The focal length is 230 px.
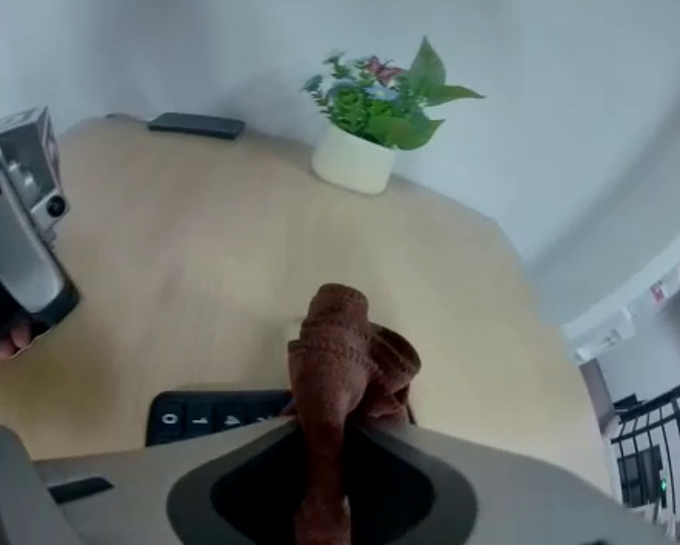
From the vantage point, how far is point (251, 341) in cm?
15.5

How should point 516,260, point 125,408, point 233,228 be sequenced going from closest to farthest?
point 125,408, point 233,228, point 516,260

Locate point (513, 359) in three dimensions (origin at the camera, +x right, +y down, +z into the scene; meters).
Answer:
(0.230, 0.109, 0.255)

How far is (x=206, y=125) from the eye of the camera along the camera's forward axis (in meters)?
0.313

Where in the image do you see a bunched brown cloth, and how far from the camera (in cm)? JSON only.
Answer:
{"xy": [340, 350], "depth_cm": 9.8}

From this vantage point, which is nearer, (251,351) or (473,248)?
(251,351)

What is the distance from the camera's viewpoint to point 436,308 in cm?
25.4

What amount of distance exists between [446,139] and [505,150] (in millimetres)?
165

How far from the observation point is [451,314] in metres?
0.258

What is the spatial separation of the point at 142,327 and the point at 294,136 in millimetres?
404

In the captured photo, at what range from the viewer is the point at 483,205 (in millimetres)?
574

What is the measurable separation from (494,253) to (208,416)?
533mm

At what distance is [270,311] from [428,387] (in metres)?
0.152

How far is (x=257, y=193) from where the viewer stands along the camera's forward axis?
0.264m

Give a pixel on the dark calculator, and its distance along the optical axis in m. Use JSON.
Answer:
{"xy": [200, 416], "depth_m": 0.095}

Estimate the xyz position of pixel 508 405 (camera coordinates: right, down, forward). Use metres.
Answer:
(0.191, 0.144, 0.203)

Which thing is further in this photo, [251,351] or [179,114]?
[179,114]

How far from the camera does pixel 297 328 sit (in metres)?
0.174

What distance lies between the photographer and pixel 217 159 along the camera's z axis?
0.284 m
